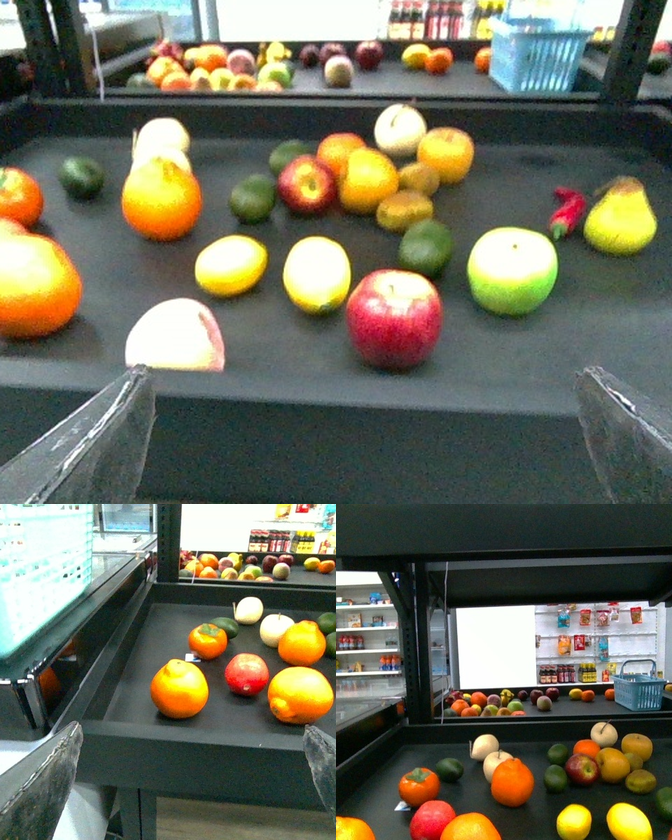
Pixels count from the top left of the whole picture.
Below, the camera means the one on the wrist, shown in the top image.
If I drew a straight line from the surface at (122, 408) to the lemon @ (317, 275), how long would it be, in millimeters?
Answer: About 420 millimeters.
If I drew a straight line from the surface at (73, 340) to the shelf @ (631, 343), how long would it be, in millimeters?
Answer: About 525 millimeters.
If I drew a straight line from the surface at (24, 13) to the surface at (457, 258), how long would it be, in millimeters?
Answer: About 1533 millimeters.
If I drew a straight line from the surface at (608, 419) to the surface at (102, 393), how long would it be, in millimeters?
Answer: About 87 millimeters.
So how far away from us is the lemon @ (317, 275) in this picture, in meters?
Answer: About 0.503 meters.
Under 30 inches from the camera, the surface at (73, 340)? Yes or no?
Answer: Yes.
